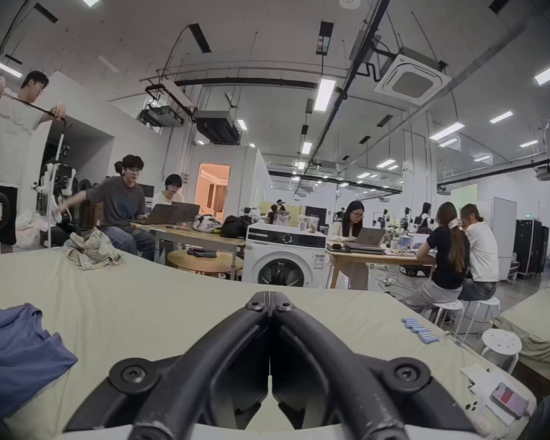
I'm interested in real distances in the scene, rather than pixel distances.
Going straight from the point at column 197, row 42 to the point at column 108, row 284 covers 5.97 m.
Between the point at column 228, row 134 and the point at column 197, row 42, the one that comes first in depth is the point at column 197, row 42.
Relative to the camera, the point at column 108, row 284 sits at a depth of 0.59 m.
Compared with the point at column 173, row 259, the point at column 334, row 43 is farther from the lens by 1.70 m.
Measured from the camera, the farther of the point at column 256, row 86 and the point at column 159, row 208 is the point at column 256, row 86.
